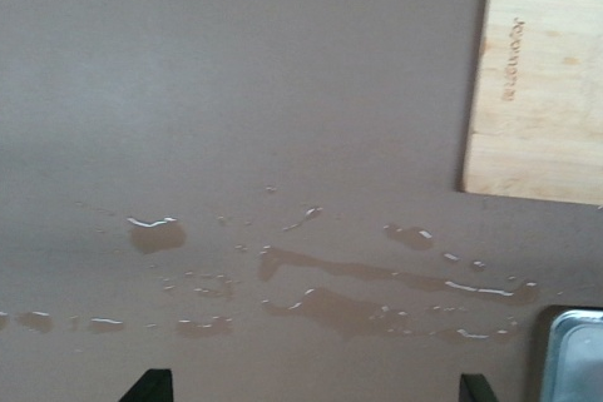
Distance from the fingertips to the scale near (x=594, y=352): 37.4 cm.
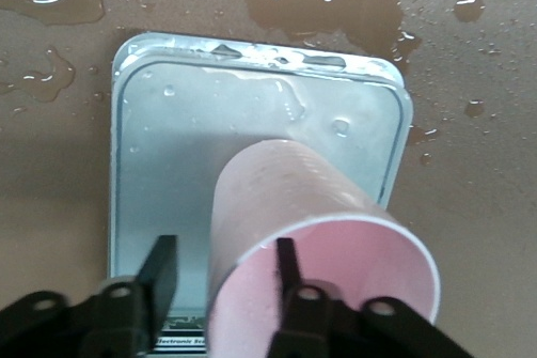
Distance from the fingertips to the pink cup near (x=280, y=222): 5.8 cm.
